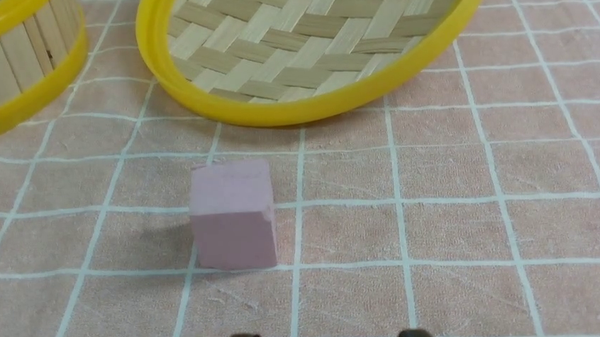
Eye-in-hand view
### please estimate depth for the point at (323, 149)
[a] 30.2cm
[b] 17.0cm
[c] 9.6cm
a

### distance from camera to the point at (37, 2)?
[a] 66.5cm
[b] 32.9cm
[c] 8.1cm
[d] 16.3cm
b

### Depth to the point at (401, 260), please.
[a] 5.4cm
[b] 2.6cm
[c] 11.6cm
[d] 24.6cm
d

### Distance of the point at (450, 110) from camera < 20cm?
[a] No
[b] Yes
a

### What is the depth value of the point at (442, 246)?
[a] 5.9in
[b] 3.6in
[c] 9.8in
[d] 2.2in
c

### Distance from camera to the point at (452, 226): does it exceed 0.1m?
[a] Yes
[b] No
a

